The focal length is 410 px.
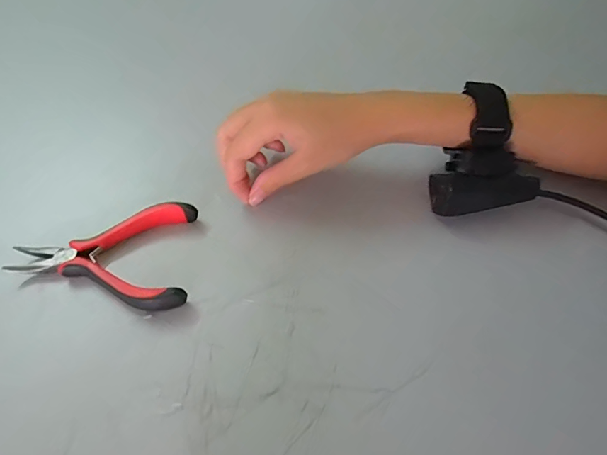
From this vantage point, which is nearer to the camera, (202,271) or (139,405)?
(139,405)

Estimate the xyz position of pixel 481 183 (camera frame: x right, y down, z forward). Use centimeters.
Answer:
(12.4, -3.1, 28.7)

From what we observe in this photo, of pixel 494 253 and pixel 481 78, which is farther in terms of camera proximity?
pixel 481 78

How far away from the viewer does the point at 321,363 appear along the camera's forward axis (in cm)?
24.0

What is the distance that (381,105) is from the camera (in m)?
0.295

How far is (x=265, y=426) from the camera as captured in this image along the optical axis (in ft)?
0.726

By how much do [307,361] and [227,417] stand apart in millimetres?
52

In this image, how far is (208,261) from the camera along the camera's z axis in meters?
0.285

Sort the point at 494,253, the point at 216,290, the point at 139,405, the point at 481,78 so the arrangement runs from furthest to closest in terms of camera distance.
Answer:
1. the point at 481,78
2. the point at 494,253
3. the point at 216,290
4. the point at 139,405

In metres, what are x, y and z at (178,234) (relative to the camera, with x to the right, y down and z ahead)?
(-0.090, 0.005, 0.298)

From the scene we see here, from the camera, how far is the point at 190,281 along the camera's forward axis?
10.76 inches

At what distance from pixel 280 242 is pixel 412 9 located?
102.3 cm

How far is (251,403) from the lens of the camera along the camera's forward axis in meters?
0.228

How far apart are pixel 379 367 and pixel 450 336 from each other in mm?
56

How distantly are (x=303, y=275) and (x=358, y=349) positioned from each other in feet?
0.193

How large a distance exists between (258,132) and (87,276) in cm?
14.6

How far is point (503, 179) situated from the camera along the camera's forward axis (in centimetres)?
28.8

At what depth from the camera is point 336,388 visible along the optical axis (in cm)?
23.3

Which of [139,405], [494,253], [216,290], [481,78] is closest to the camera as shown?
[139,405]

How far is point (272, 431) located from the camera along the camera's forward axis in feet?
0.721

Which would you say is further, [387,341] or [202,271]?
[202,271]

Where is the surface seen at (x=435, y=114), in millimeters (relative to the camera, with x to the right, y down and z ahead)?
(93, -80, 289)

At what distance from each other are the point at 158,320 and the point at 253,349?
0.209 ft
